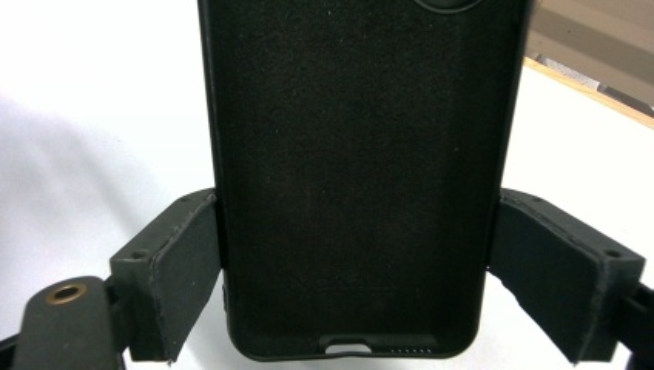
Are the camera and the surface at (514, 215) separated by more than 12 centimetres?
Nope

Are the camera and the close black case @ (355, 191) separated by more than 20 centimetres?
Nope

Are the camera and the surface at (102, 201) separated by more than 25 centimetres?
Nope

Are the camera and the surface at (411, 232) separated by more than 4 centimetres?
Yep

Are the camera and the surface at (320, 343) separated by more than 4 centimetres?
Yep

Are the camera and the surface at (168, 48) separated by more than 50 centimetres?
Nope

